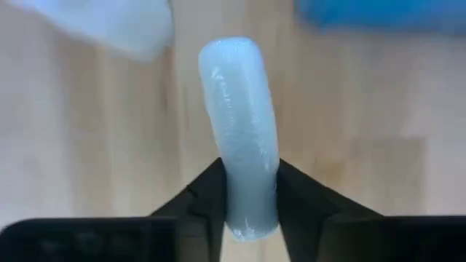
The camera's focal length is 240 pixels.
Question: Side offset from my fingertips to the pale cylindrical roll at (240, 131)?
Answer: 0.3 in left.

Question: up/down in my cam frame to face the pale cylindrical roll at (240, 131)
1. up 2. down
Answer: 1

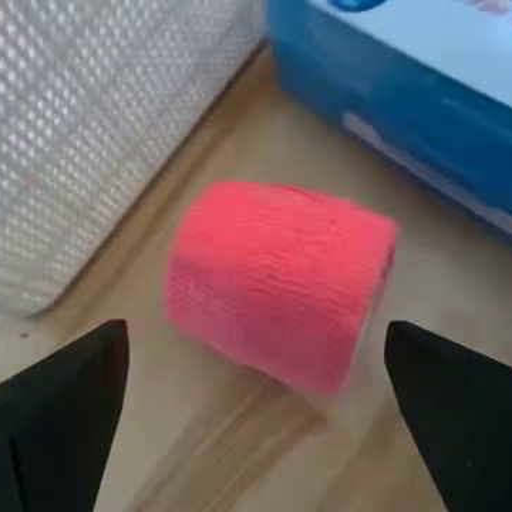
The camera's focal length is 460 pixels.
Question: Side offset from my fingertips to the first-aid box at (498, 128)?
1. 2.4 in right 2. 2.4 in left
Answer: 1

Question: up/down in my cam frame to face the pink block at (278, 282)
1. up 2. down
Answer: 1

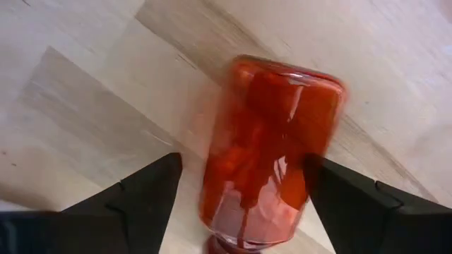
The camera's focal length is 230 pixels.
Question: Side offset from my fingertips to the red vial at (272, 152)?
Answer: 0.3 in right.

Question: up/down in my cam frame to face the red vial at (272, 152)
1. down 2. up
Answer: 2

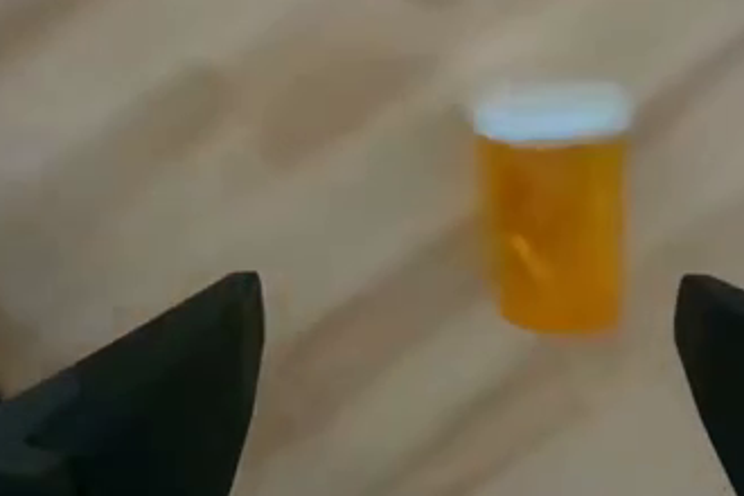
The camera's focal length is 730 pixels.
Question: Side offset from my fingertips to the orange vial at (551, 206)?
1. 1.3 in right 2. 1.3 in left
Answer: 1

